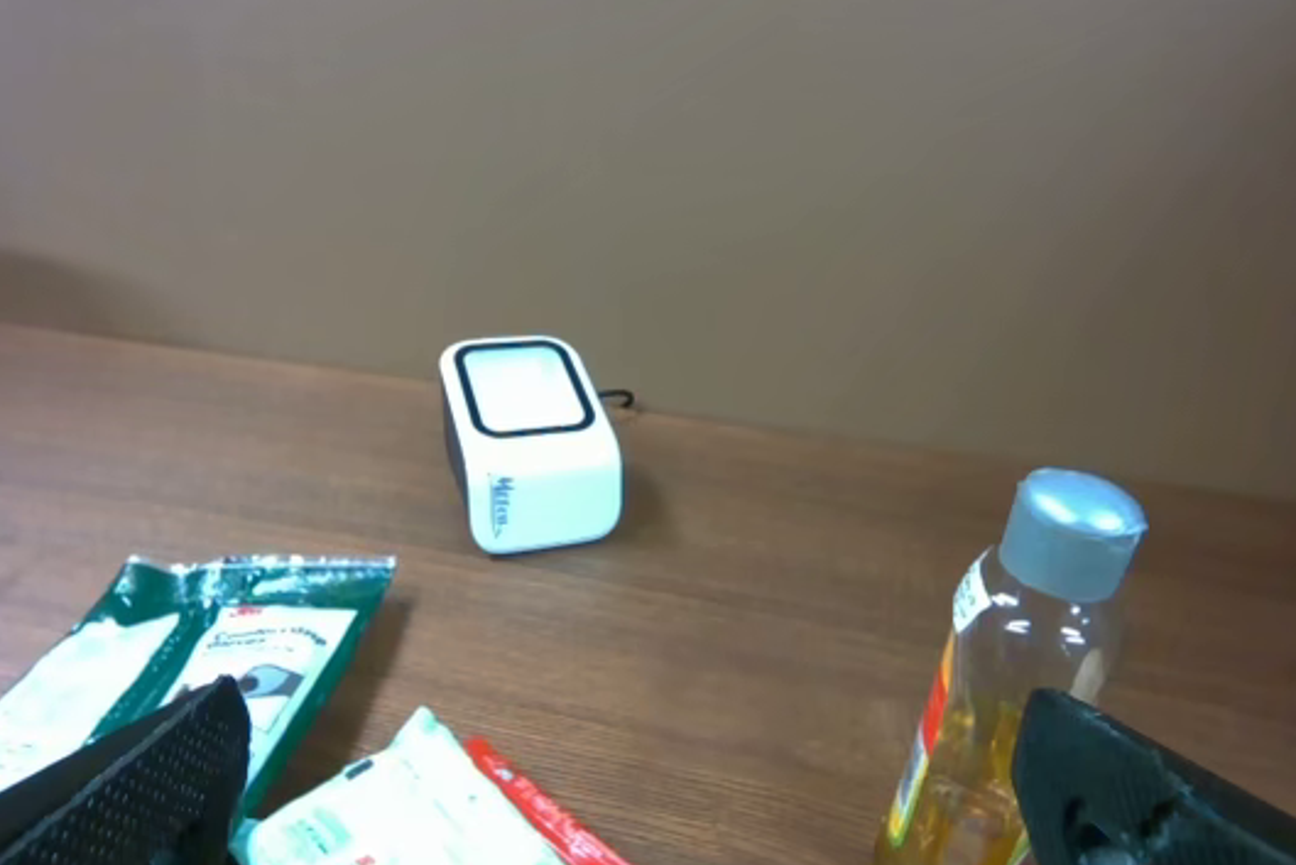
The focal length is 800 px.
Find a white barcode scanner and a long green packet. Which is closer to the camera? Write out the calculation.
White barcode scanner: pixel (527, 427), depth ≈ 44.8 cm
Long green packet: pixel (256, 618), depth ≈ 34.7 cm
Depths: 34.7 < 44.8
Answer: long green packet
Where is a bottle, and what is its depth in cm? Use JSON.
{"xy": [1035, 635], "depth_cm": 21.7}
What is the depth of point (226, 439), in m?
0.548
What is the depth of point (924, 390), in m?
0.598
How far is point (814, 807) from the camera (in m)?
0.309
